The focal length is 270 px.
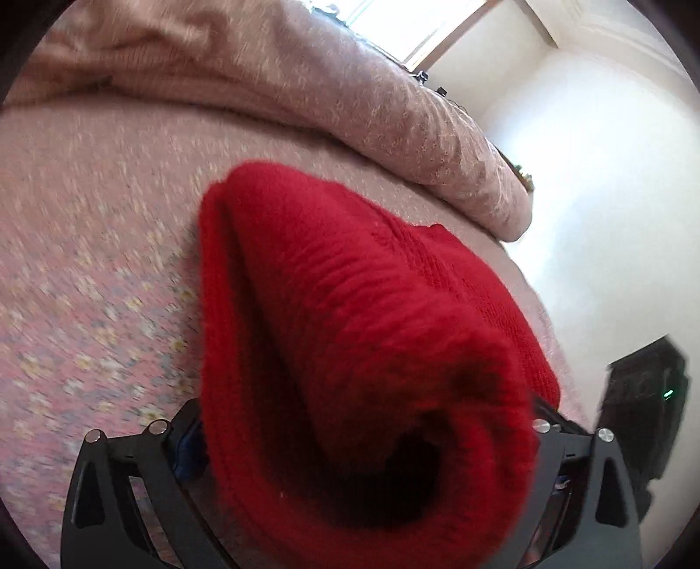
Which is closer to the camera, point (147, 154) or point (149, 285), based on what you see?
point (149, 285)

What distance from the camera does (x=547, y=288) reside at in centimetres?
140.5

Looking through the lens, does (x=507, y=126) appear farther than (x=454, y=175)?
Yes

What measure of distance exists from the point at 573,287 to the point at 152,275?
187.2cm

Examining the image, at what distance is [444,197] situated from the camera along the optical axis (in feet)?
1.541

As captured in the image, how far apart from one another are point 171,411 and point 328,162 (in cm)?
30.8

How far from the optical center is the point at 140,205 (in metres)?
0.126

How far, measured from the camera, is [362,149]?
1.095ft

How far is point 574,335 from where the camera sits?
1.193 meters

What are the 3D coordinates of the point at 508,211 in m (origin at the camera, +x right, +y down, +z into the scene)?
(0.390, -0.204, 0.561)

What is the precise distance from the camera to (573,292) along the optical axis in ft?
4.073

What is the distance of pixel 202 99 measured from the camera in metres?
0.201

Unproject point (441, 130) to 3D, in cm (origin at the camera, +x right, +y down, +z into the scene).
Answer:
(14.0, -25.3, 34.2)

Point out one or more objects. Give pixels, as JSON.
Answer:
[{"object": "red knitted garment", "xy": [350, 333]}, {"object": "white wall", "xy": [613, 197]}]

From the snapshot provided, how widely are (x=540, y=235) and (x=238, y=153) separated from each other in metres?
1.929

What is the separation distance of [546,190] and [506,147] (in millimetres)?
602

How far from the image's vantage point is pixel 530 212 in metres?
0.658

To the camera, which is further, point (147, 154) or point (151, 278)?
point (147, 154)
